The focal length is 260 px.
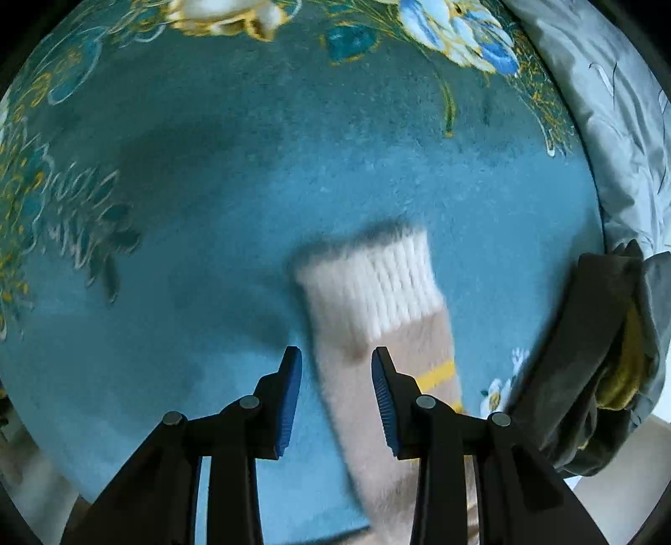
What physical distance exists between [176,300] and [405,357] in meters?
0.134

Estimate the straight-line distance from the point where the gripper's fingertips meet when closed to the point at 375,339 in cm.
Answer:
2.6

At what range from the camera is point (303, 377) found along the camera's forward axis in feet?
0.463

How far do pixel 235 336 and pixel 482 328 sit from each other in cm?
17.2

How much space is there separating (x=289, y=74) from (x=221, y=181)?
0.252 ft

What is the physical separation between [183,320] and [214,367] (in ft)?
0.101

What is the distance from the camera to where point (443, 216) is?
0.148 m

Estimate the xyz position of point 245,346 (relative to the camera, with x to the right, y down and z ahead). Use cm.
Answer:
(-4.8, 3.2, 12.9)

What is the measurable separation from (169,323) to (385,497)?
0.762ft

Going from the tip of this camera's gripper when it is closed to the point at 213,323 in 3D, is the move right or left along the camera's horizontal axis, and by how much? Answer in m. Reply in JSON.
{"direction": "left", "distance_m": 0.063}

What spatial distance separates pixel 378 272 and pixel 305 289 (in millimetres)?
39

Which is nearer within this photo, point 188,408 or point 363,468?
point 188,408

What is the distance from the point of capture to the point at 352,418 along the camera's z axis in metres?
0.149

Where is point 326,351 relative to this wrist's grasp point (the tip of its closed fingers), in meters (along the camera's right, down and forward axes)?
(-0.005, 0.000, 0.006)

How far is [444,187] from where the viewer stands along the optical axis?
14.5 centimetres

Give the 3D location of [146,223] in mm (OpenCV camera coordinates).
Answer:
(-98, -33, 106)

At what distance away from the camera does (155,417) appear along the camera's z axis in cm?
12.0

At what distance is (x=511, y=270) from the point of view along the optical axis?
173mm

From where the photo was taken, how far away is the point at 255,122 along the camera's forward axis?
0.368ft

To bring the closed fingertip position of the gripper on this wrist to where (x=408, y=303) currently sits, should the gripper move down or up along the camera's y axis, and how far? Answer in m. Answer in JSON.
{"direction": "up", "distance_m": 0.025}

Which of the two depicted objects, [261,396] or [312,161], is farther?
[312,161]

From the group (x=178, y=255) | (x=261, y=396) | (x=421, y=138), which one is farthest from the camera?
(x=421, y=138)

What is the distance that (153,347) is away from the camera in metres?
0.115

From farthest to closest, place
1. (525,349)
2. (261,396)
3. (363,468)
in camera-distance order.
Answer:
(525,349), (363,468), (261,396)

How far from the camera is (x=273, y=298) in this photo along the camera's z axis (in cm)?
13.0

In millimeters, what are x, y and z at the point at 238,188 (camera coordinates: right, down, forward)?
(-48, -49, 116)

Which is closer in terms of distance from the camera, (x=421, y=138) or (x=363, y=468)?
(x=421, y=138)
